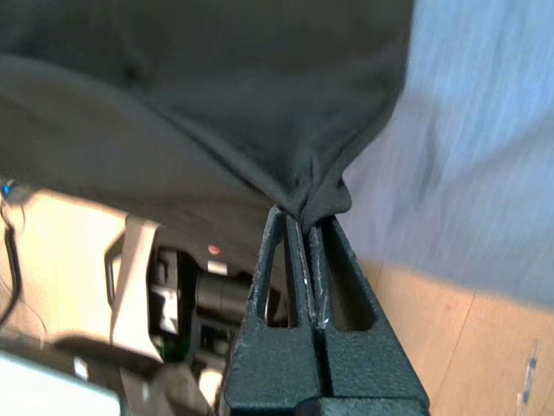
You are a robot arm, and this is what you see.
What distance separates the floor at [453, 341] from the camera? -> Estimated at 75.8 cm.
What distance separates pixel [112, 363] from the camera? -> Estimated at 42.8 cm.
What distance separates pixel [415, 201] from the camera? -> Estimated at 24.8 cm.
What distance separates pixel [32, 267] from the camera? -> Estimated at 128.6 cm.
What distance separates pixel [527, 69] from the camera? -> Estimated at 20.0 cm.
What distance separates pixel [385, 173] from the camera? -> Estimated at 25.0 cm.
distance camera pixel [2, 285] -> Estimated at 136.8 cm.
I need to know: is pixel [49, 204] over 200 cm from the camera? -> no
